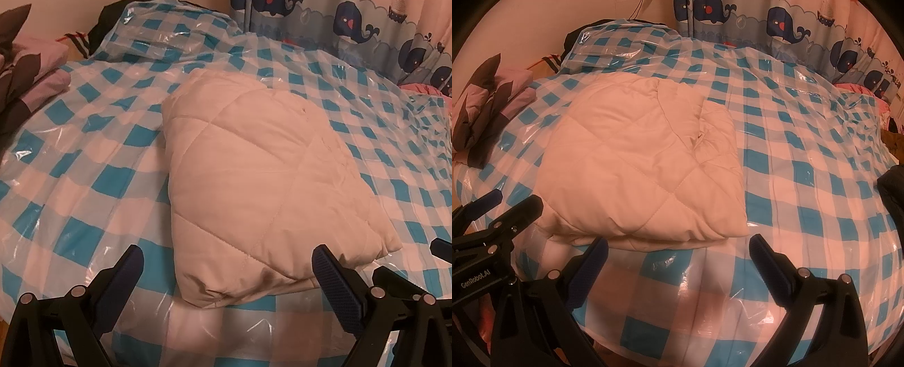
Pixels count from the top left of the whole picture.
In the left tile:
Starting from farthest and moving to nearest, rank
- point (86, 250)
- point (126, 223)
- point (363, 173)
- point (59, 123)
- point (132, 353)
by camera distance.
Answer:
point (363, 173) → point (59, 123) → point (126, 223) → point (86, 250) → point (132, 353)

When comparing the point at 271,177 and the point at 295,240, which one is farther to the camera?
the point at 271,177

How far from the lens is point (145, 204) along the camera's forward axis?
0.873ft

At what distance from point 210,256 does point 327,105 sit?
629mm

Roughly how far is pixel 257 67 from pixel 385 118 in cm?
50.1

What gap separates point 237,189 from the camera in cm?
16.4

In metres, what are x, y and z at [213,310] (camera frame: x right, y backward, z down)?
(-0.013, -0.188, 0.128)

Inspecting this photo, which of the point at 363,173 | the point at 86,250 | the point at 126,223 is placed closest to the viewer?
the point at 86,250

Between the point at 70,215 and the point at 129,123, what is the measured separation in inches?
8.84

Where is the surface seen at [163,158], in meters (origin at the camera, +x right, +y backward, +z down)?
(-0.100, -0.330, -0.040)

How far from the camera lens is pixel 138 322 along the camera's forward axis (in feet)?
0.551

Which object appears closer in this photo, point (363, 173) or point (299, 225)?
point (299, 225)

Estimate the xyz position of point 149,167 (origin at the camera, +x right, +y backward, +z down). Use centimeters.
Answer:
(-11.7, -31.2, -2.5)

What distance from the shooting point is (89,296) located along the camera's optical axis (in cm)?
6.2

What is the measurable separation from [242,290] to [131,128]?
35.1 centimetres

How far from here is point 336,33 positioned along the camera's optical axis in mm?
726

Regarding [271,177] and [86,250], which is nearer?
[271,177]

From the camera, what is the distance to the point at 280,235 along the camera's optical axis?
0.149 m

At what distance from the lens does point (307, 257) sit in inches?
5.87

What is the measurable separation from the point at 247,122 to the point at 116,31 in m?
0.595

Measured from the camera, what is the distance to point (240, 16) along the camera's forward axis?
2.559 ft

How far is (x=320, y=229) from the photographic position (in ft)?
0.512
